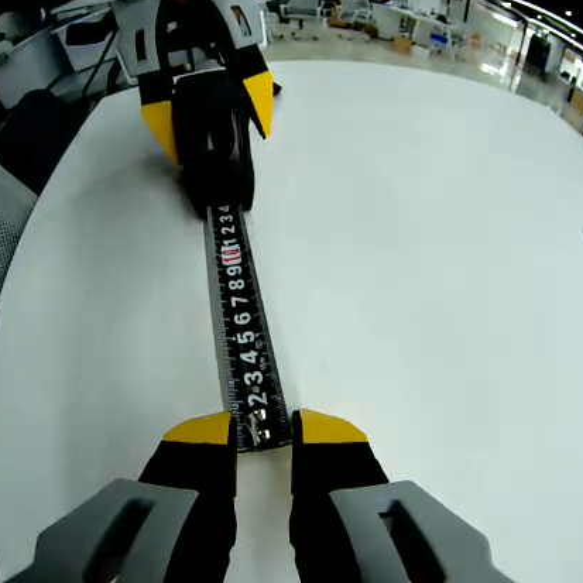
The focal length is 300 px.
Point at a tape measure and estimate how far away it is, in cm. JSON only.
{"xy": [249, 367], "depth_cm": 13.0}
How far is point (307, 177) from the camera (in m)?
0.226
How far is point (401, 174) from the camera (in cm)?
22.3
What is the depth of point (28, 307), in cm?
17.0
